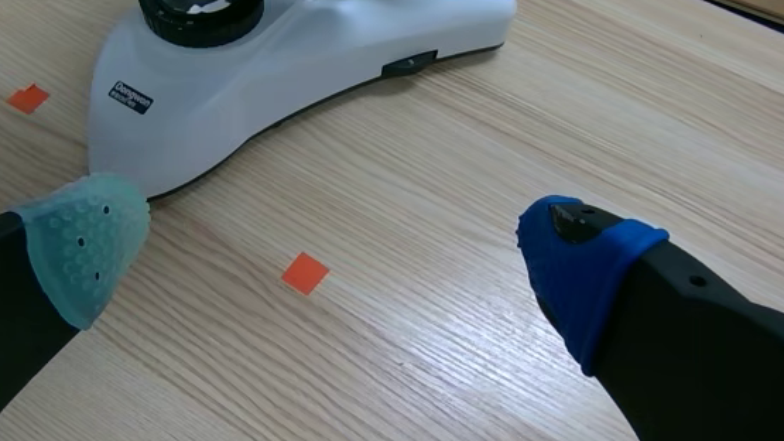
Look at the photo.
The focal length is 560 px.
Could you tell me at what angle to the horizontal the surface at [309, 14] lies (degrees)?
36
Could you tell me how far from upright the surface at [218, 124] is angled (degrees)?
5
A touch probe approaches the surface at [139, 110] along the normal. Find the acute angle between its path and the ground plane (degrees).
71
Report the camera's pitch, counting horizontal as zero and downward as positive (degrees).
59
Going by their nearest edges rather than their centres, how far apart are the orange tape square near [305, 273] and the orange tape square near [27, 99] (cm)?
20
